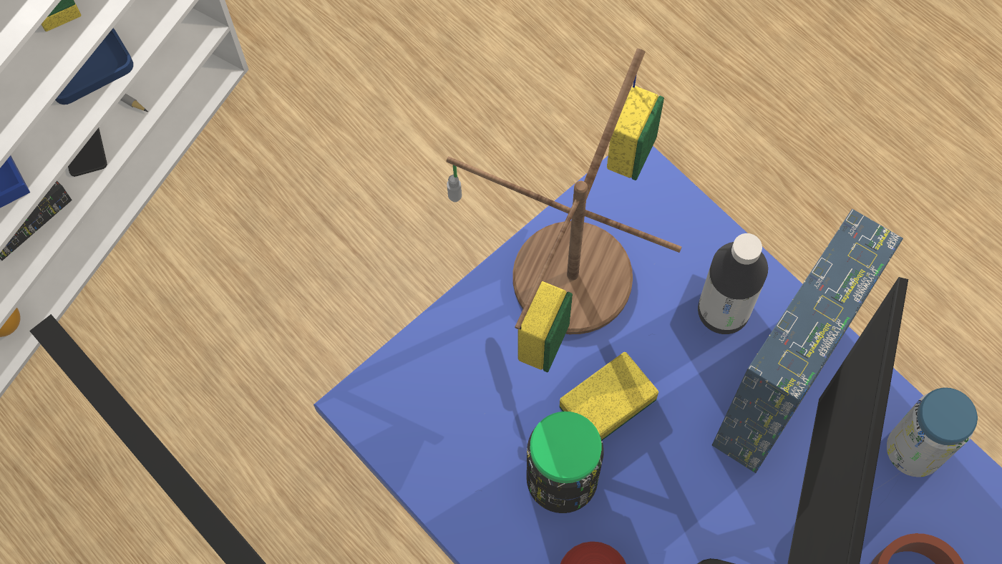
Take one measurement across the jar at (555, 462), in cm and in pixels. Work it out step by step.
Physical size ≈ 7.6 cm
Edges: (527, 462), (601, 462)
Apparent size = 601 − 527 = 74 px
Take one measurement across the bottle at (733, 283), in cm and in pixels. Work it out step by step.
Physical size ≈ 6.0 cm
Edges: (707, 273), (759, 293)
Apparent size = √((759 − 707)² + (293 − 273)²) = 56 px
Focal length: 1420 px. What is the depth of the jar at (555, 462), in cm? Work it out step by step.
Distance = focal length × physical size ÷ apparent size = 1420 × 7.6 ÷ 74 = 145.8 cm
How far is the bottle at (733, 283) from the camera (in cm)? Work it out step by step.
Distance = focal length × physical size ÷ apparent size = 1420 × 6.0 ÷ 56 = 152.1 cm
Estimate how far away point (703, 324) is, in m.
1.637
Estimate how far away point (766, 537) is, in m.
1.543
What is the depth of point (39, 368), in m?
2.592
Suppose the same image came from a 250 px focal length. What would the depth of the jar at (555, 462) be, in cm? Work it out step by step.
Distance = focal length × physical size ÷ apparent size = 250 × 7.6 ÷ 74 = 25.7 cm
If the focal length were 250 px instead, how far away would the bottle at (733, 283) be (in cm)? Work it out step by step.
Distance = focal length × physical size ÷ apparent size = 250 × 6.0 ÷ 56 = 26.8 cm
